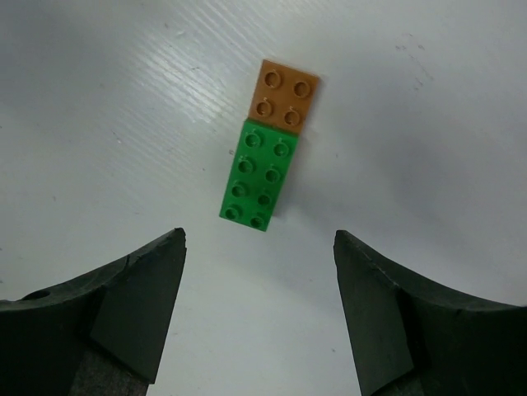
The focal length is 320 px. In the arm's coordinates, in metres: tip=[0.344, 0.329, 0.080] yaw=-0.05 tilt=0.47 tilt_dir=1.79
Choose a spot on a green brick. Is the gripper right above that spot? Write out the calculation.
Green brick: at (266, 148)
Going straight down, the gripper lands at: (272, 195)
Error right in the image ≈ -0.004 m
Error up in the image ≈ 0.028 m
Image right, in the arm's axes = (cos(yaw), sin(yaw)) = (cos(-0.05), sin(-0.05)) = (0.999, -0.050)
Image up, in the arm's axes = (-sin(yaw), cos(yaw)) = (0.050, 0.999)
Move = error right × image right + error up × image up = -0.004 × (0.999, -0.050) + 0.028 × (0.050, 0.999) = (-0.003, 0.028) m
Goal = tip + move = (0.344, 0.329) + (-0.003, 0.028) = (0.341, 0.357) m
Length of the move = √((-0.003)² + 0.028²) = 0.028 m
Lined up (within 0.02 m)? 0.028 ≥ 0.02, so no
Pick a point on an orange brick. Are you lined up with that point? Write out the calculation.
Orange brick: at (284, 91)
Going straight down, the gripper lands at: (272, 195)
Error right in the image ≈ 0.005 m
Error up in the image ≈ 0.057 m
Image right, in the arm's axes = (cos(yaw), sin(yaw)) = (cos(-0.05), sin(-0.05)) = (0.999, -0.050)
Image up, in the arm's axes = (-sin(yaw), cos(yaw)) = (0.050, 0.999)
Move = error right × image right + error up × image up = 0.005 × (0.999, -0.050) + 0.057 × (0.050, 0.999) = (0.008, 0.057) m
Goal = tip + move = (0.344, 0.329) + (0.008, 0.057) = (0.352, 0.386) m
Length of the move = √(0.008² + 0.057²) = 0.058 m
Lined up (within 0.02 m)? 0.058 ≥ 0.02, so no
